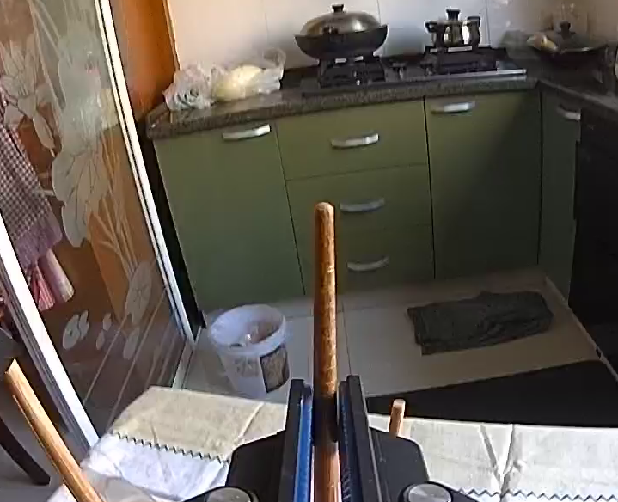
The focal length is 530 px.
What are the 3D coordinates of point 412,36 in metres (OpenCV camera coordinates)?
(0.418, -0.880, 2.018)

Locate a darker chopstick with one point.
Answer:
[326, 323]

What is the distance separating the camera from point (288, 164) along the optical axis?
67.28 inches

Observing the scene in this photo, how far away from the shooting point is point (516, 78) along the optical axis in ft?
5.150

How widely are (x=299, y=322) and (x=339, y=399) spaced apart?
1846 mm

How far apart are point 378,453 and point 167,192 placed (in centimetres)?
173.7

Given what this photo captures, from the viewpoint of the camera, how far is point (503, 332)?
1.684m

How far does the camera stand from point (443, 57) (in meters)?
1.797

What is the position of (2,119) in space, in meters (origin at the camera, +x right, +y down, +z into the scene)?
(-0.587, -0.257, 0.871)

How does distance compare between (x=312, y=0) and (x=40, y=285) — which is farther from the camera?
(x=312, y=0)

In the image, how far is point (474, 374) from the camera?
1556mm

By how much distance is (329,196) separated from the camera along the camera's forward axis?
176.0 cm

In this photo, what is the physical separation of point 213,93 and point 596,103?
49.51 inches

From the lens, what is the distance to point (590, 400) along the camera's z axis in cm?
131.5

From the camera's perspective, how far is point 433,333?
5.767 ft

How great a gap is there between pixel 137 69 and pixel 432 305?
1.345 meters

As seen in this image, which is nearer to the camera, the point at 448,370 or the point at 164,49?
the point at 448,370

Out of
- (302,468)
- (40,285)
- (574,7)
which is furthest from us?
(574,7)
